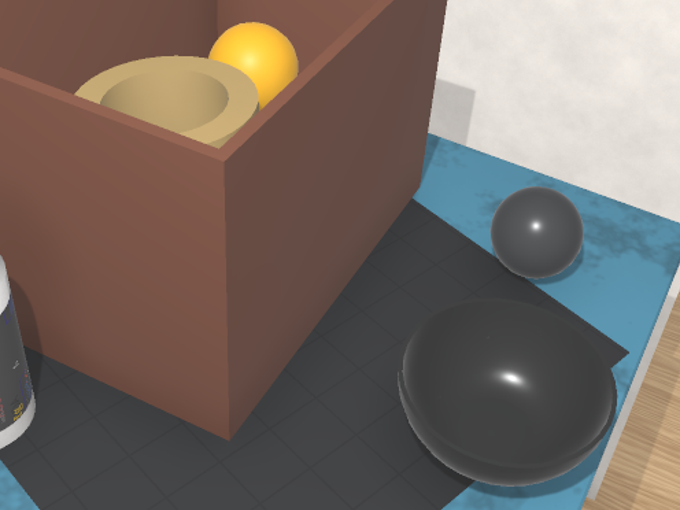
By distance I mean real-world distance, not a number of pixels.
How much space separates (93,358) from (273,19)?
0.310 m

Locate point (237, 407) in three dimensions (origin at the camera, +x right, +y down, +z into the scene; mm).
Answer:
(-63, 95, 617)

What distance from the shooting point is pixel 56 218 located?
569 mm

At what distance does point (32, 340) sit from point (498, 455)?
31.5cm

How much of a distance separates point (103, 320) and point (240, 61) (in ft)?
0.607

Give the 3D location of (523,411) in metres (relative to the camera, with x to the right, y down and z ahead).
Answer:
(0.121, 0.104, 0.651)

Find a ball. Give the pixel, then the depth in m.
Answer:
[536,232], 0.705 m

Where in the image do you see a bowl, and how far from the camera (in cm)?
(505, 391), 66.1 cm

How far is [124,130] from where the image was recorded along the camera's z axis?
1.631 ft

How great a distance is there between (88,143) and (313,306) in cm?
22.1

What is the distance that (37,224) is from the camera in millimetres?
581

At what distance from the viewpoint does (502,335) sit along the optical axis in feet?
2.175

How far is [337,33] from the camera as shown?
76.4 cm

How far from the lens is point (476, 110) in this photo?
3.690 feet

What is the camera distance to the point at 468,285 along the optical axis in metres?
0.743

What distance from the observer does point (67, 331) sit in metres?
0.636
